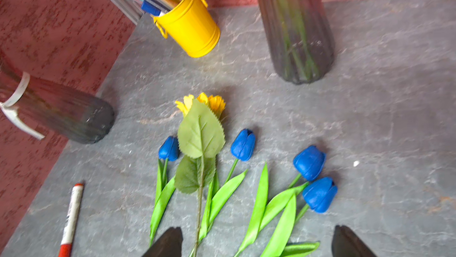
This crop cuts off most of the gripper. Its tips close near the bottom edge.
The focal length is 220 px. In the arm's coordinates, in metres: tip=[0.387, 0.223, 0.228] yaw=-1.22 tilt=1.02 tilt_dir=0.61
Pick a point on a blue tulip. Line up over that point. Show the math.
Blue tulip: pixel (319, 194)
Going straight down, the gripper lands at: (321, 244)
Error right in the image ≈ 0.010 m
Error up in the image ≈ 0.050 m
Image right, in the arm's axes = (cos(yaw), sin(yaw)) = (cos(-1.22), sin(-1.22)) = (0.344, -0.939)
Image up, in the arm's axes = (-sin(yaw), cos(yaw)) = (0.939, 0.344)
Move = error right × image right + error up × image up = 0.010 × (0.344, -0.939) + 0.050 × (0.939, 0.344) = (0.050, 0.008) m
Target = tip + move = (0.387, 0.223) + (0.050, 0.008) = (0.437, 0.231) m
Length of the move = √(0.050² + 0.008²) = 0.051 m
Lined up to begin with (within 0.02 m)? 0.051 ≥ 0.02, so no
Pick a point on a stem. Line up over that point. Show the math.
Stem: pixel (239, 252)
Going straight down, the gripper lands at: (321, 244)
Error right in the image ≈ -0.104 m
Error up in the image ≈ -0.009 m
Image right, in the arm's axes = (cos(yaw), sin(yaw)) = (cos(-1.22), sin(-1.22)) = (0.344, -0.939)
Image up, in the arm's axes = (-sin(yaw), cos(yaw)) = (0.939, 0.344)
Move = error right × image right + error up × image up = -0.104 × (0.344, -0.939) + (-0.009) × (0.939, 0.344) = (-0.044, 0.095) m
Target = tip + move = (0.387, 0.223) + (-0.044, 0.095) = (0.343, 0.318) m
Length of the move = √((-0.044)² + 0.095²) = 0.105 m
Lined up to begin with (within 0.02 m)? 0.105 ≥ 0.02, so no
